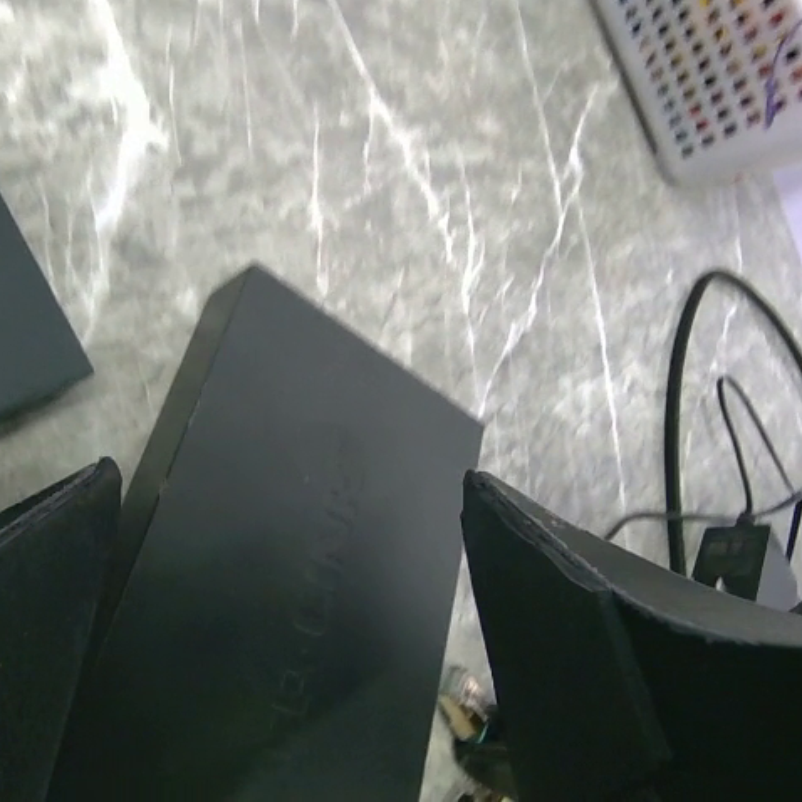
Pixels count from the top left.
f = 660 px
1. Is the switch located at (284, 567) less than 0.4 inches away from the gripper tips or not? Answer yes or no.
No.
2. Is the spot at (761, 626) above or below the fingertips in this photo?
Below.
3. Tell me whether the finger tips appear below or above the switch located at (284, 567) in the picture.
Above.
